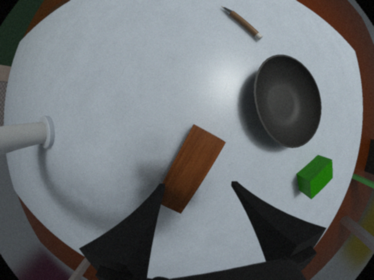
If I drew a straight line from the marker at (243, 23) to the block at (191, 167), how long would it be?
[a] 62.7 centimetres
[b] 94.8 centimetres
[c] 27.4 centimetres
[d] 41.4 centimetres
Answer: c
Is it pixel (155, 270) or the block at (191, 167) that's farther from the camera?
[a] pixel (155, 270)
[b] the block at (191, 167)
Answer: a
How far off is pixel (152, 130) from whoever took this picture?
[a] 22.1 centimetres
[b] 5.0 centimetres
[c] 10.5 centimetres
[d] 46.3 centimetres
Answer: a
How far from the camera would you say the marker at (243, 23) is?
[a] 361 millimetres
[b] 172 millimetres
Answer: b
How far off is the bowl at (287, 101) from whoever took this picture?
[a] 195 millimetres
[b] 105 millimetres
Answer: a
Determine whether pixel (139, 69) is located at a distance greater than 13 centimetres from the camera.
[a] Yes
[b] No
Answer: a
